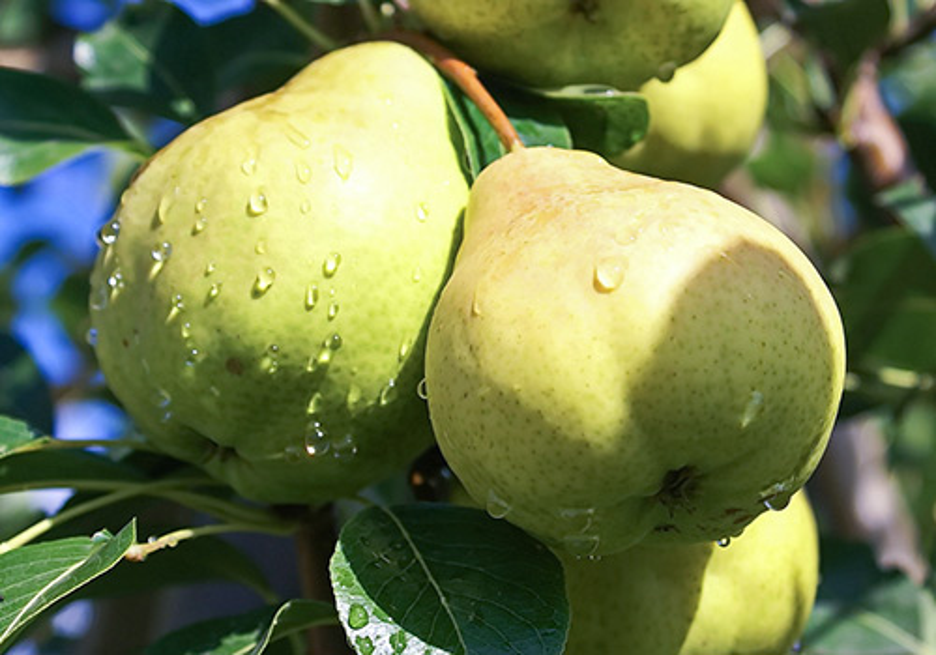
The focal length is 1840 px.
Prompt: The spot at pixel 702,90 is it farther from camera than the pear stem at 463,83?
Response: Yes.

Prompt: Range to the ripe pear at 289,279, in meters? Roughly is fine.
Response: 0.33

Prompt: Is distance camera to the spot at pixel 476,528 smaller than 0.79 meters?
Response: Yes.

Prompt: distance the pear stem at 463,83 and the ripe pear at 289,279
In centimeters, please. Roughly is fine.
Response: 6

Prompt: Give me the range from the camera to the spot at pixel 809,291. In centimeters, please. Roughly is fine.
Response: 31

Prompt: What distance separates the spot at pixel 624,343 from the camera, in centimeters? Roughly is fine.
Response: 30

